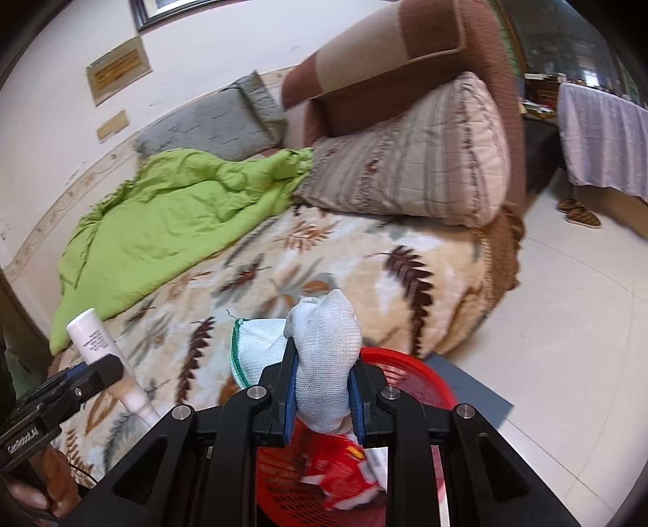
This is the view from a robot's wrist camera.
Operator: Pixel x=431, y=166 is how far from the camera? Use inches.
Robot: about 14.0 in
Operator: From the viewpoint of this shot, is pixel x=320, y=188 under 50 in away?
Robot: yes
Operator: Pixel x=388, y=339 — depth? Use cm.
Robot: about 30.7 cm
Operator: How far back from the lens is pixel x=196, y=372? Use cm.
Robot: about 32.3 cm
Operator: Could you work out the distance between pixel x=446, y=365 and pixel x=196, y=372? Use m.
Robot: about 0.409 m
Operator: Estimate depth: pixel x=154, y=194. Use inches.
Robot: about 30.8 in
